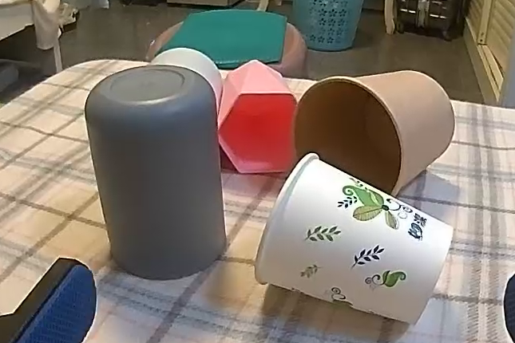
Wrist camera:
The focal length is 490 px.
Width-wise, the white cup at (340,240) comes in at 57 mm.
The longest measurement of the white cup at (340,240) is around 81 mm.
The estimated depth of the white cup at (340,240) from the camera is 215 mm.
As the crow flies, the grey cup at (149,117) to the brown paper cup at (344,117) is 159 mm.
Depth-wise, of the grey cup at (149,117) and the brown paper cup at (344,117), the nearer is the grey cup.
